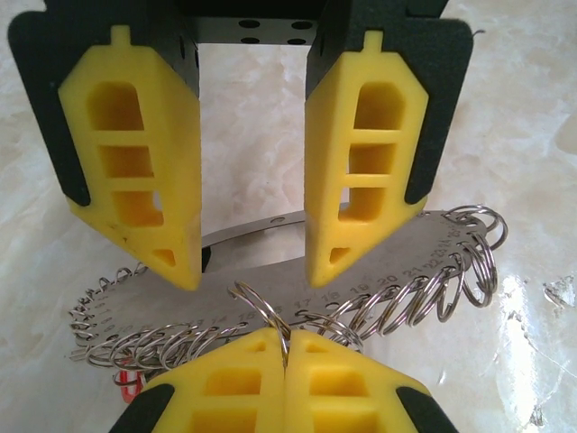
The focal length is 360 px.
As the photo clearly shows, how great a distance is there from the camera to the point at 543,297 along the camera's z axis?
6.95 inches

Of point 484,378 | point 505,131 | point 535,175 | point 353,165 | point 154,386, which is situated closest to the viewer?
point 154,386

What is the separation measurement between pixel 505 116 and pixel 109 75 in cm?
26.0

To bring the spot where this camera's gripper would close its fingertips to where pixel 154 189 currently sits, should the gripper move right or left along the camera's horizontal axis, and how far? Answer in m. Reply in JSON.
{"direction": "left", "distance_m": 0.030}

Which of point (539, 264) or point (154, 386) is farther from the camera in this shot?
point (539, 264)

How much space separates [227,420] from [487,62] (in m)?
0.32

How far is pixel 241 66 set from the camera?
30.9cm

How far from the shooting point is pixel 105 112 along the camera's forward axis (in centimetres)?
7.6

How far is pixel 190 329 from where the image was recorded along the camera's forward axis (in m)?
0.11

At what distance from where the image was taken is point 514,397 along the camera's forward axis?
156 mm

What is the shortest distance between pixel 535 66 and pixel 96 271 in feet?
1.13

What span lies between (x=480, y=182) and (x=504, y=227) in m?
0.03

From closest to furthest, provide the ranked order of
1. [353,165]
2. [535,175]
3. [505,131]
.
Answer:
1. [353,165]
2. [535,175]
3. [505,131]

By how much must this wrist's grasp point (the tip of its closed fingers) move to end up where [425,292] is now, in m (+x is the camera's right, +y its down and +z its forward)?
(0.041, -0.013, 0.011)

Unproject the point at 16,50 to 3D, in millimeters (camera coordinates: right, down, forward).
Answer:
(-50, -32, 66)

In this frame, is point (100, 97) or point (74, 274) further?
point (74, 274)

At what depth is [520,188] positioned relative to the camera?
0.694ft

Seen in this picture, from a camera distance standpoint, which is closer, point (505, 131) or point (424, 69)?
point (424, 69)

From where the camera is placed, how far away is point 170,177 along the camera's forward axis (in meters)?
0.08

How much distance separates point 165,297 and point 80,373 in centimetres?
9.6

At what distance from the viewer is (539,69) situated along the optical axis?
26.5 cm

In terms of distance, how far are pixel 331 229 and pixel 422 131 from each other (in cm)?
3.1

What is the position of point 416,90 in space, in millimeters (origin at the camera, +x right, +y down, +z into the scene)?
(28, -27, 74)

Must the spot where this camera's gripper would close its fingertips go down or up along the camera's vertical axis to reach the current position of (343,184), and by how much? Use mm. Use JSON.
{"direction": "up", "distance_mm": 42}

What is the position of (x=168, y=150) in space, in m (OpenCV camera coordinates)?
(-0.025, -0.015, 0.077)

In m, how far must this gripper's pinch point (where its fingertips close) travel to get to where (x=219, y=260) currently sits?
0.12

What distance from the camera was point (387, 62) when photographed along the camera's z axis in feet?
0.23
